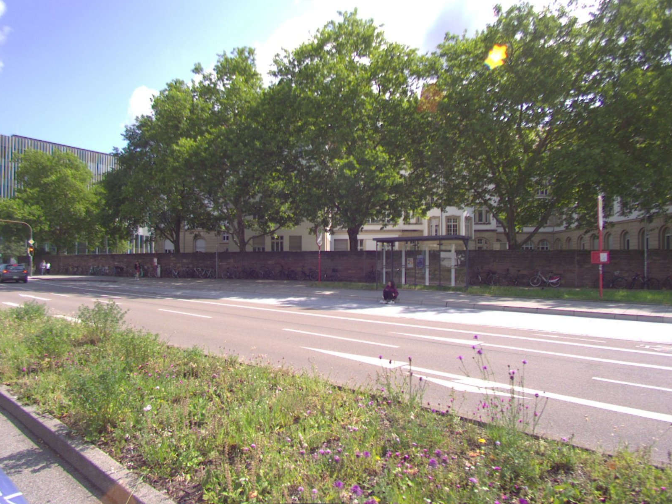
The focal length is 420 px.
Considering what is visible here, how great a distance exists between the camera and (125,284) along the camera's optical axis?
3243 cm

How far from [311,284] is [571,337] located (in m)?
20.4

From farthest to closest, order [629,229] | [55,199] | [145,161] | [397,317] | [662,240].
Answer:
[55,199], [629,229], [662,240], [145,161], [397,317]

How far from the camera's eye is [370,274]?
97.4 ft

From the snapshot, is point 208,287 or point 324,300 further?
point 208,287

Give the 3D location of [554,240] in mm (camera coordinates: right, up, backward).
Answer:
(31181, 1691, -62137)

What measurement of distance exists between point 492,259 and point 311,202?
39.9 feet

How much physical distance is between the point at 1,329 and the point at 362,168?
731 inches

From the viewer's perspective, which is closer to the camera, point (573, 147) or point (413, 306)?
point (413, 306)

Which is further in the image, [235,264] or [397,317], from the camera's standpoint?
[235,264]

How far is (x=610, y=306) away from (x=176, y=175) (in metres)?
23.3

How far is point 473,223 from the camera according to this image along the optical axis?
57364 millimetres

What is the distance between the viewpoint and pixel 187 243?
58.9 m

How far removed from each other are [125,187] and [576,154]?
1272 inches

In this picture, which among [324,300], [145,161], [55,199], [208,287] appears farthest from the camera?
[55,199]

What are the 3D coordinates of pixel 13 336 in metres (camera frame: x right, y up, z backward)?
(-5.30, -1.35, -6.60)

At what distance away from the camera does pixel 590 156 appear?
2008 cm

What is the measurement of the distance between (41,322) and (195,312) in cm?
514

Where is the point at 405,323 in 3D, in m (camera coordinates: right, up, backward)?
(1.85, -1.88, -11.45)

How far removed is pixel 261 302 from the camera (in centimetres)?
1810

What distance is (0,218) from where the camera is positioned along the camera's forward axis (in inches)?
1865

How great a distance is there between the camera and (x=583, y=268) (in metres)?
26.3

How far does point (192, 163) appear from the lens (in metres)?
26.7
